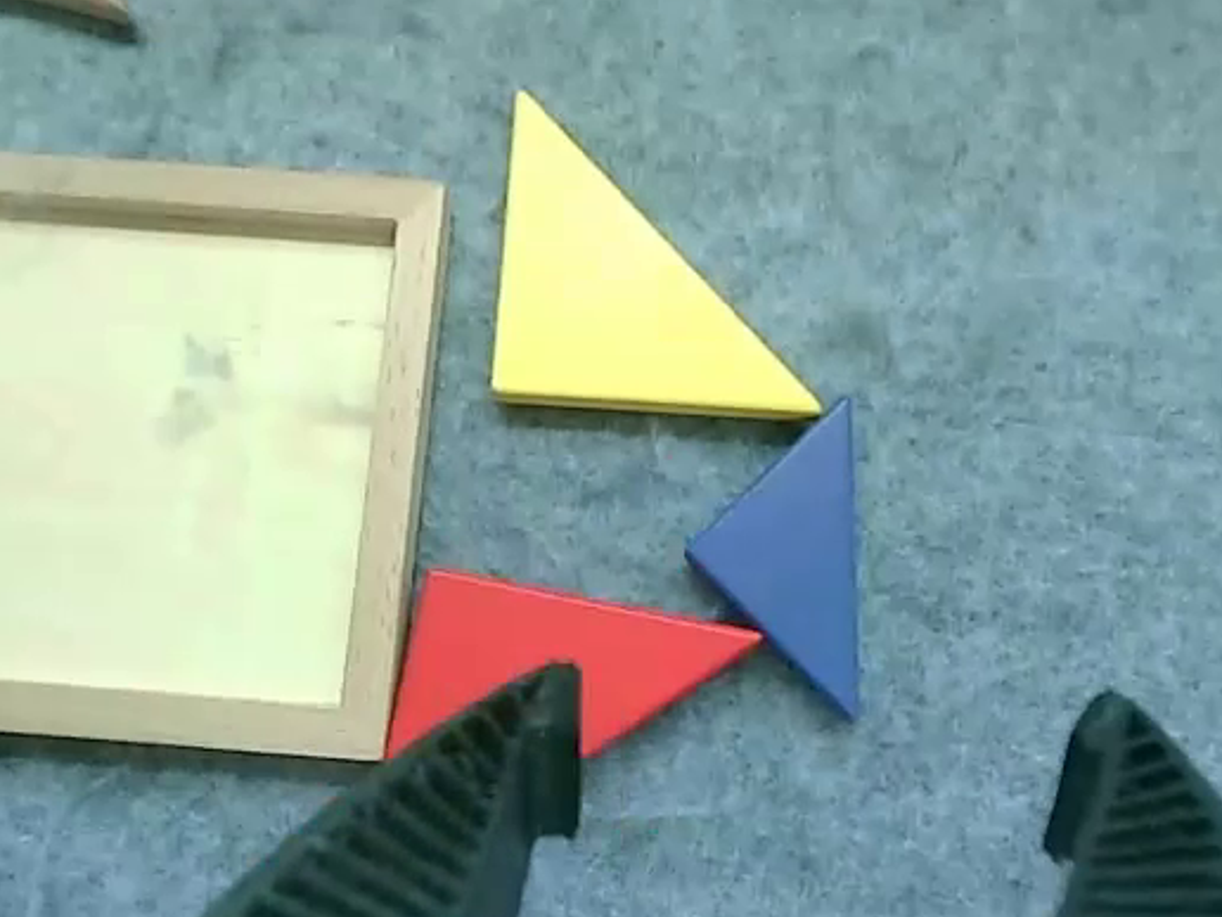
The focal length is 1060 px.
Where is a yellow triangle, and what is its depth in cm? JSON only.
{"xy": [612, 325], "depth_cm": 22.6}
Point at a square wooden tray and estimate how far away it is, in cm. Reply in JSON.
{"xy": [150, 373], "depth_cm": 23.0}
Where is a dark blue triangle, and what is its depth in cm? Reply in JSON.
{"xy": [780, 550], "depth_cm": 21.8}
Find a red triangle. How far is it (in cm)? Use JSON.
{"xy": [486, 629], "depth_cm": 21.3}
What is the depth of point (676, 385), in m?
0.224
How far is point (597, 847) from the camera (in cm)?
21.6
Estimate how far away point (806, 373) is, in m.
0.233
